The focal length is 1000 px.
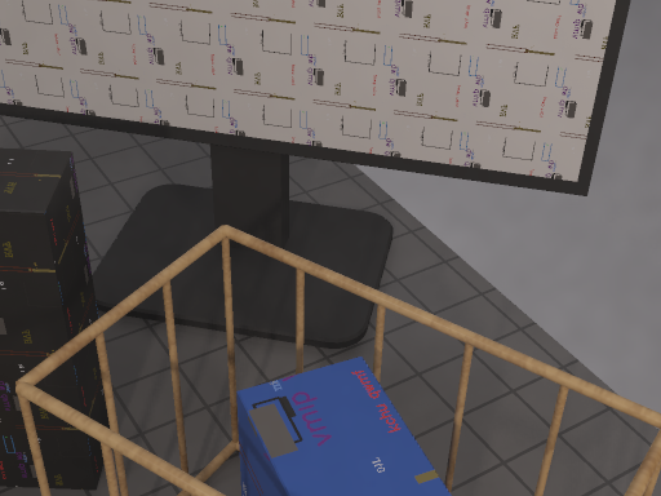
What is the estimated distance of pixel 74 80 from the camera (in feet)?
2.430

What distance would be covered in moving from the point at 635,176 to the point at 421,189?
0.561m

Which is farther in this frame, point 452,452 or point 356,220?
point 356,220

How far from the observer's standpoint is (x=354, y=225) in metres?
0.845

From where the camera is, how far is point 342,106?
0.706m

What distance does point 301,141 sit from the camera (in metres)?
0.730

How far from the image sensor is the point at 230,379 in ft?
2.030

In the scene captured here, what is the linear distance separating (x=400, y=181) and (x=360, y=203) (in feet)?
5.294

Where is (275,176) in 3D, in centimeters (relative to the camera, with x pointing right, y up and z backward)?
(-4.2, 5.4, -76.5)

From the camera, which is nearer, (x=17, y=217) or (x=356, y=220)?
(x=17, y=217)

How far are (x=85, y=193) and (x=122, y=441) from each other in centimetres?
49.9

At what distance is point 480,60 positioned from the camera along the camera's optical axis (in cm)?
66.3

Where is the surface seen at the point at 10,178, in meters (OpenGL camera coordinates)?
(-0.165, 0.036, -0.523)

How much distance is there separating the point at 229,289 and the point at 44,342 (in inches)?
4.14

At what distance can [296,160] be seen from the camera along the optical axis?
94.2 cm

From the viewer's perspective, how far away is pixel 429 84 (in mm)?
681
